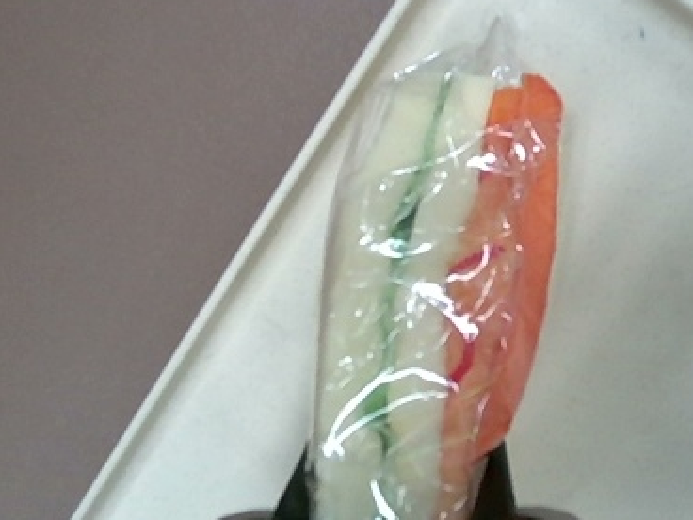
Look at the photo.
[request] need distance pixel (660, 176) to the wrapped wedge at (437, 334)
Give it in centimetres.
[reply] roughly 9.1 cm
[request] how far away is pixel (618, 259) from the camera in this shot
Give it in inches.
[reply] About 7.6 in.
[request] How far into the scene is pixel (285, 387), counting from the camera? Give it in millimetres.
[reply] Looks like 231 mm.
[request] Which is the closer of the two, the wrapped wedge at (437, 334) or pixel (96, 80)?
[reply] Pretty sure it's the wrapped wedge at (437, 334).
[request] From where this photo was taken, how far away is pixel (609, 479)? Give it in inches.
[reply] I'd estimate 8.4 in.
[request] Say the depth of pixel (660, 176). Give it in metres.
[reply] Roughly 0.182 m from the viewpoint.
